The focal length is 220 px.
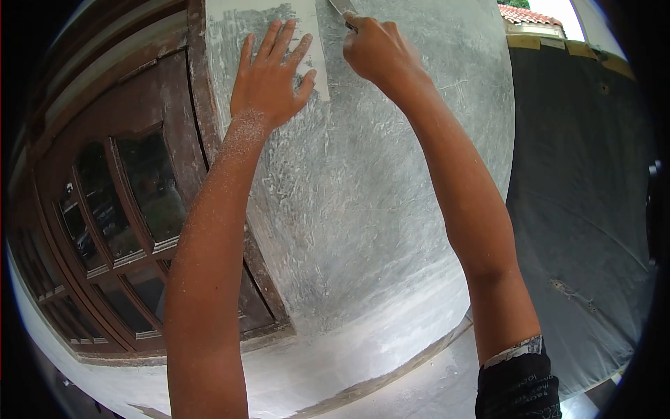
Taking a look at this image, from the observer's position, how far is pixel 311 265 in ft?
1.34

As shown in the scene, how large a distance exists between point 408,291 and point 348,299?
21.7cm

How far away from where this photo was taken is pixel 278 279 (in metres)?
0.39

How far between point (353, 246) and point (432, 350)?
4.183ft

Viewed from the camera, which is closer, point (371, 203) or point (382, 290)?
point (371, 203)

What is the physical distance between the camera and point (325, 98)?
0.29 metres

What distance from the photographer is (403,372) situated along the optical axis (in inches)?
44.71

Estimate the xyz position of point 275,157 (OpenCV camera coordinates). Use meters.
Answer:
(-0.087, -0.085, 0.301)

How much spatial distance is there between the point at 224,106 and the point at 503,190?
0.90 m

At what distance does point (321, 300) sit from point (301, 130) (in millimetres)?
357

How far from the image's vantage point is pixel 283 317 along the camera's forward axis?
0.48m

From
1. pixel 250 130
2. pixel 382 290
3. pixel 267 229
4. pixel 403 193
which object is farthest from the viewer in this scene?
pixel 382 290

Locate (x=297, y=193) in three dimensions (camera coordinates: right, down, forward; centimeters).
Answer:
(-5.9, -3.5, 33.8)

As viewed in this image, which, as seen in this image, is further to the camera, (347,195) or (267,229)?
(347,195)

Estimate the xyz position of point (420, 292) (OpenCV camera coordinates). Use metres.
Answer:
(0.283, 0.254, 0.631)

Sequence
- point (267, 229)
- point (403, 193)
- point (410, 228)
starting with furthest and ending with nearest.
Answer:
1. point (410, 228)
2. point (403, 193)
3. point (267, 229)

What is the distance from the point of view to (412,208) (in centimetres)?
45.8

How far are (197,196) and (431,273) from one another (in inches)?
25.57

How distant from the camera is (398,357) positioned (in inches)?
34.74

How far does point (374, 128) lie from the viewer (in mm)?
347

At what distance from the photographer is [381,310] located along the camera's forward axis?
578 mm

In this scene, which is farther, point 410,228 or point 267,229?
point 410,228

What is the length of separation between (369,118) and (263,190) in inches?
8.33
